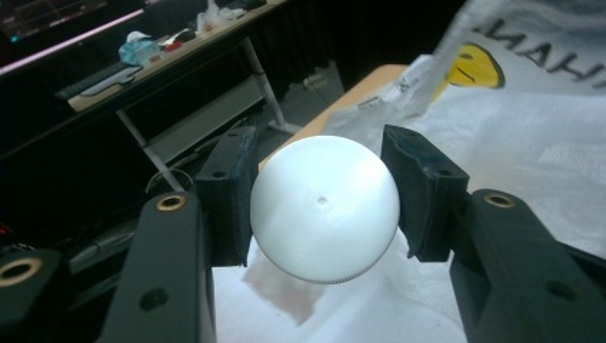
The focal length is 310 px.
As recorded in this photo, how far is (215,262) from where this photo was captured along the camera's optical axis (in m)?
0.084

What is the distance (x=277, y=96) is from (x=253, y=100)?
486 mm

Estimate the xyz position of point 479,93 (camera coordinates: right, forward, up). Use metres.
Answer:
(0.254, 0.442, 0.112)

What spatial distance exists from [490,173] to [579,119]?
0.432ft

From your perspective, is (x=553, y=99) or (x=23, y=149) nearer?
(x=553, y=99)

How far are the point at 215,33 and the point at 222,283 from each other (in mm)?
1094

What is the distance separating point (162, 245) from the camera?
62 millimetres

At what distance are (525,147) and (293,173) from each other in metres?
0.355

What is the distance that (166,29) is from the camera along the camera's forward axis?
4.844 ft

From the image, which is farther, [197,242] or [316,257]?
[316,257]

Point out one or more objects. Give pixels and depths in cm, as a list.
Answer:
- white bottle (325, 209): 9.2 cm

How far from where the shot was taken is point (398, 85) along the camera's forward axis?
0.547 meters

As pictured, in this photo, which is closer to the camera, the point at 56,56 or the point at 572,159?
the point at 572,159

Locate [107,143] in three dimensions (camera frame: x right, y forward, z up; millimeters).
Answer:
(-903, 1429, 130)

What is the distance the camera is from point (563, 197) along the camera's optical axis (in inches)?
11.23

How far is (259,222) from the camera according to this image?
0.094 metres

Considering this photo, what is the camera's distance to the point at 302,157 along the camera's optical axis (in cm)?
9.9

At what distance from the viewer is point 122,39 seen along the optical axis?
1348 mm
